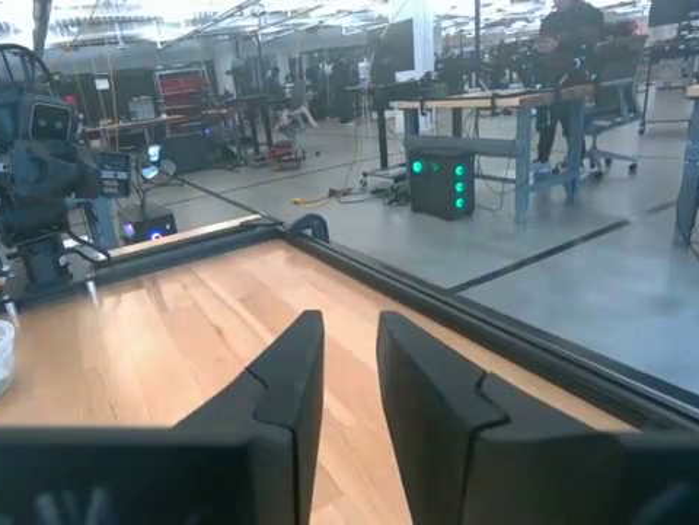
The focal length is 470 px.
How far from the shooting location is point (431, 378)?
7.3cm

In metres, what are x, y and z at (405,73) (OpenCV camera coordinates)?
(0.420, -1.450, 3.670)

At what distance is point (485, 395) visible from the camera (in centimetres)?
6.8

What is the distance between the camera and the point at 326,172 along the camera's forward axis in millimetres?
4971

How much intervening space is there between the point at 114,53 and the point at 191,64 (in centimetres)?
74.7

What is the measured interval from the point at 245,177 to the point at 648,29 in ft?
11.864

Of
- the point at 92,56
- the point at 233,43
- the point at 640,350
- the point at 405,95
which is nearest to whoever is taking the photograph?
the point at 640,350

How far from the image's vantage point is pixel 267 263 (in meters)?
0.695

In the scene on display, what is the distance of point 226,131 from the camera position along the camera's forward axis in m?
5.068

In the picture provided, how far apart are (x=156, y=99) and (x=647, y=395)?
515.5 centimetres

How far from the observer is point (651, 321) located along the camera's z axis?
2250mm

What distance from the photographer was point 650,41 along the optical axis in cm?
365.5

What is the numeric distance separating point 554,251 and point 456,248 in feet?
1.932

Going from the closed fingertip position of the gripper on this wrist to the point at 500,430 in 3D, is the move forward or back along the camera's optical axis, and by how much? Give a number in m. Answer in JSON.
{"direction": "back", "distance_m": 0.051}

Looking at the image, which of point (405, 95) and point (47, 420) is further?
point (405, 95)

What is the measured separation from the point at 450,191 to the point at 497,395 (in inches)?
149.18

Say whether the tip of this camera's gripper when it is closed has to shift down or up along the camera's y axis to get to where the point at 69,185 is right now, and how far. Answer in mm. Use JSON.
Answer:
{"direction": "up", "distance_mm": 110}

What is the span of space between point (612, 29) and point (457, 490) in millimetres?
4334

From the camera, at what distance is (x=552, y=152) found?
4204 millimetres

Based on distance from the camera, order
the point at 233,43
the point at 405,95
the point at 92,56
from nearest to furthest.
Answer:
the point at 405,95, the point at 92,56, the point at 233,43

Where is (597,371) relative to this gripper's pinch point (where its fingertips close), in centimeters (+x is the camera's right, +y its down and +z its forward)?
(18.7, 6.4, 26.4)

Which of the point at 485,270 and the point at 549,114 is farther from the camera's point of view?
the point at 549,114

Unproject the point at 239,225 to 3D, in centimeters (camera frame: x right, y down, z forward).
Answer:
(-20.2, -6.8, 84.8)

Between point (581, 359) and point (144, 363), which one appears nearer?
point (581, 359)

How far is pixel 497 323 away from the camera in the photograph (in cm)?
45.5

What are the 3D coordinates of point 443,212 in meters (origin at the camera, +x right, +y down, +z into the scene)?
(0.733, -0.399, 3.833)

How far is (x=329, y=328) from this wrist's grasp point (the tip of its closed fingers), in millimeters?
391
